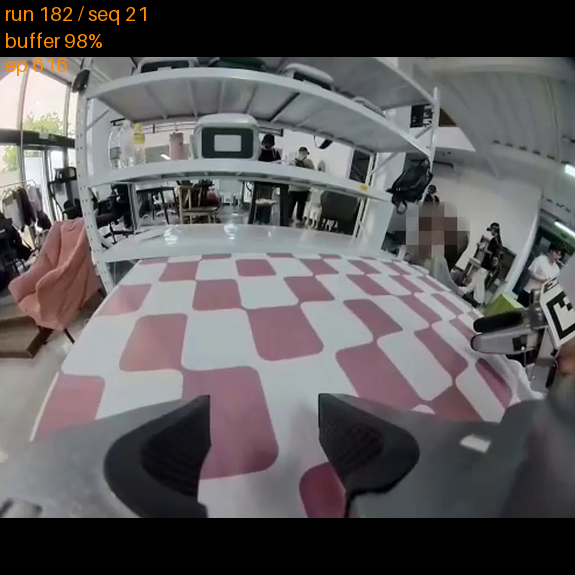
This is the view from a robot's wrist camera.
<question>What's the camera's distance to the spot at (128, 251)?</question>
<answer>661 mm</answer>
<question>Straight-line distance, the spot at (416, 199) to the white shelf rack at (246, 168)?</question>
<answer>1099 mm</answer>
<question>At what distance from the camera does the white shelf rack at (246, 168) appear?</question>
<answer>689 mm</answer>
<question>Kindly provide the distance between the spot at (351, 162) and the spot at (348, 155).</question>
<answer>169 mm</answer>
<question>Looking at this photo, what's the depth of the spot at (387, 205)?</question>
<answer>1576 mm</answer>
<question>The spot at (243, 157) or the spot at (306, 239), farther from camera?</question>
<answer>The spot at (306, 239)</answer>
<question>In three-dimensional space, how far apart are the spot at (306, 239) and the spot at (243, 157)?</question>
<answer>644 mm</answer>
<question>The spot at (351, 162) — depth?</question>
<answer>3287 mm</answer>
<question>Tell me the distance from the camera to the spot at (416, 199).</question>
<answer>1036 mm</answer>
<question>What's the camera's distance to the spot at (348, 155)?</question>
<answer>3177 mm</answer>
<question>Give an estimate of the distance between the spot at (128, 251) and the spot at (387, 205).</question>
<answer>2053 mm</answer>
